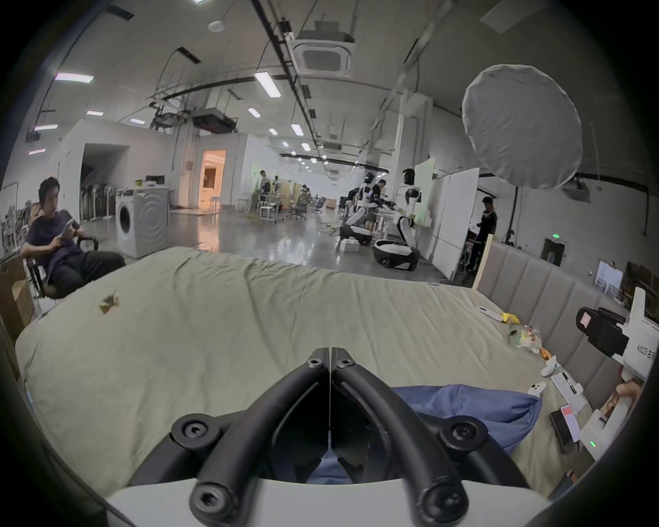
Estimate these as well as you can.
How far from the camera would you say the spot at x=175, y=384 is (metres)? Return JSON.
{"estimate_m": 0.252}
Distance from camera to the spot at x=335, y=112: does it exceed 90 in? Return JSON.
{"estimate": true}
